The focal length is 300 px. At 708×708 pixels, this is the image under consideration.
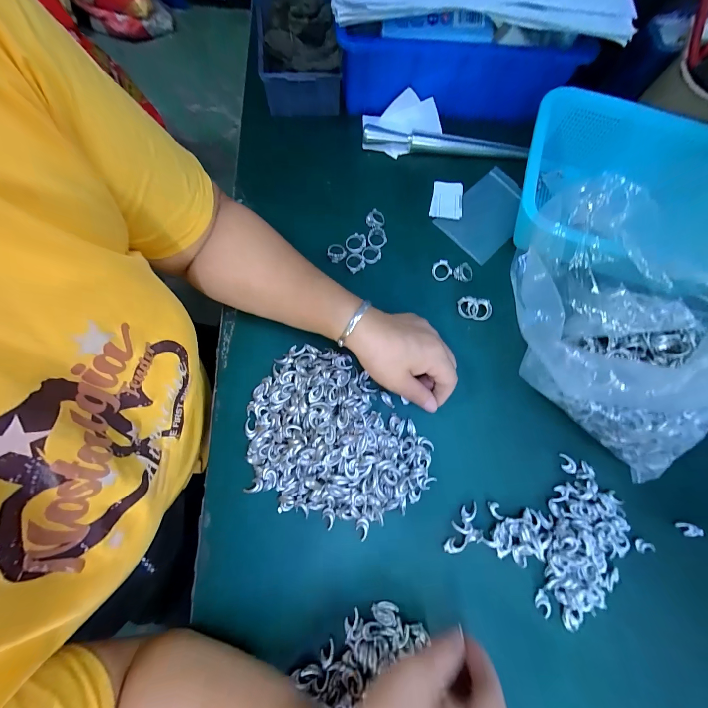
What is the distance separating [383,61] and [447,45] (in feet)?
0.23

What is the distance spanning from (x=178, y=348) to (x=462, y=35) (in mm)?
431

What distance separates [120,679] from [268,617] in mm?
105

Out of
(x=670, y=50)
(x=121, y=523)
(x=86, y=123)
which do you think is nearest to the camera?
(x=86, y=123)

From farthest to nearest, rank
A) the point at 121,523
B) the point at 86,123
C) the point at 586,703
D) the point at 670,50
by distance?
the point at 670,50 → the point at 586,703 → the point at 121,523 → the point at 86,123

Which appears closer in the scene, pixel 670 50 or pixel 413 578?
pixel 413 578

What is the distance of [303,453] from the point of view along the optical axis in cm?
27.6

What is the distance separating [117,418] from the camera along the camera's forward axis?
0.669ft

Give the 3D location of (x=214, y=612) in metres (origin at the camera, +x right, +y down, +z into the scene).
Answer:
(-0.123, 0.227, 0.266)

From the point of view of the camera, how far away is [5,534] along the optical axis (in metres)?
0.15

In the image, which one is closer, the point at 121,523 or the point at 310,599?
the point at 121,523

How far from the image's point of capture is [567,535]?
286mm

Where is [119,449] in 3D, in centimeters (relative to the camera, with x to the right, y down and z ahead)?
(-15.4, 6.3, 19.9)

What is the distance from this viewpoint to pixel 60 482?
169mm

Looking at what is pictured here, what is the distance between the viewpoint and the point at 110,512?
0.651ft

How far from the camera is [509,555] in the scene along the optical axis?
287 mm

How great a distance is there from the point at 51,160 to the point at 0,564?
0.19 metres

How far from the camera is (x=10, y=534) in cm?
14.7

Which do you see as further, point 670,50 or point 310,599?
point 670,50

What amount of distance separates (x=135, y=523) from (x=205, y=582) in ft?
0.35

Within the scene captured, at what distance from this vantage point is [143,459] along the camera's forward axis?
0.730 feet

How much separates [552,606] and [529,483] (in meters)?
0.11

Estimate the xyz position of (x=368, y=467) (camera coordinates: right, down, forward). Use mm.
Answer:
(13, 103, 275)
